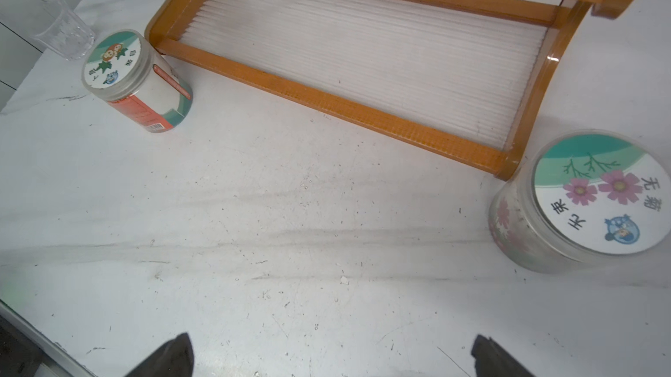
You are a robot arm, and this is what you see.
[INFO] jaw alignment to the flower lid at [606, 199]: right by 171 millimeters, up by 2 millimeters
[INFO] the pink-flower jar depth estimate: 183 millimeters
[INFO] lateral correction for the pink-flower jar: right
